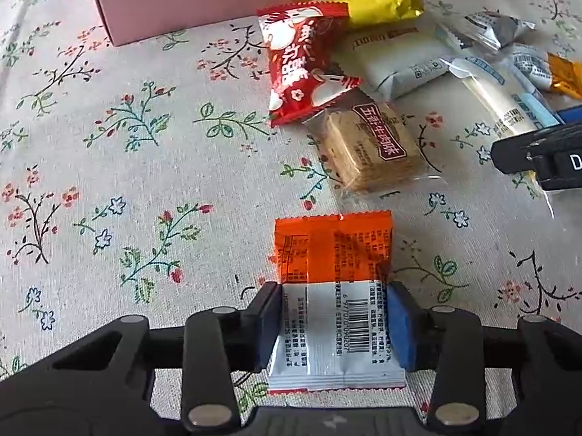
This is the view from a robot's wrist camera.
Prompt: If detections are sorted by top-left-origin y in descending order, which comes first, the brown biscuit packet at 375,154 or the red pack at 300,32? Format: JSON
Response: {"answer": "the brown biscuit packet"}

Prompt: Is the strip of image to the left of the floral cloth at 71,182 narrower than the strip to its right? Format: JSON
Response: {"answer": "yes"}

